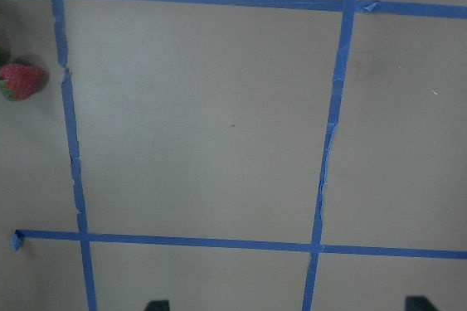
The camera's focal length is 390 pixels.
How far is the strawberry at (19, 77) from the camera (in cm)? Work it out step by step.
Actual size ≈ 3.0 cm
Endpoints: (19, 64), (19, 99)
Size in pixels = 99 - 64 = 35 px
Depth = focal length × actual size / size in pixels = 390 × 3.0 / 35 = 33.4 cm
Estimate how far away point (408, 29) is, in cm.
32.8
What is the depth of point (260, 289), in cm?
42.9
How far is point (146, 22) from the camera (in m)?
0.33
